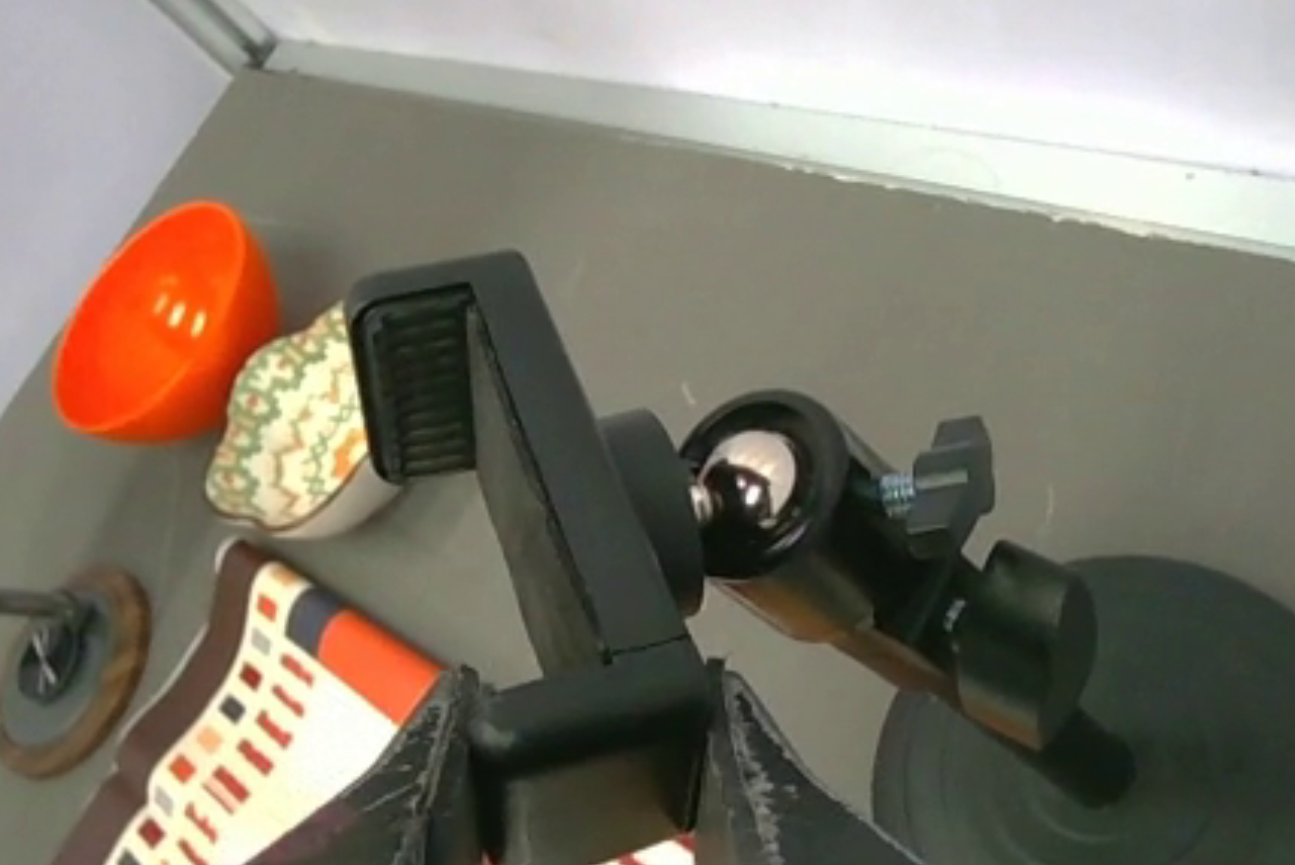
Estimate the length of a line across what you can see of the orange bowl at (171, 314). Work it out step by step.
Real size ≈ 10.7 cm
Opposite edges: (104, 439), (238, 219)
Size in pixels = √((238 - 104)² + (439 - 219)²) = 258 px
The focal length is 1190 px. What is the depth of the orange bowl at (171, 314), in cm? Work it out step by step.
Distance from the camera = focal length × real size / size in pixels = 1190 × 10.7 / 258 = 49.4 cm
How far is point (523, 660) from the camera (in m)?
0.384
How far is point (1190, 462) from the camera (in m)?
0.301
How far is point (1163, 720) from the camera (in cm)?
26.2
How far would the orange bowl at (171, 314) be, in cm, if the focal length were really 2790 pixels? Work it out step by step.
Distance from the camera = focal length × real size / size in pixels = 2790 × 10.7 / 258 = 115.7 cm
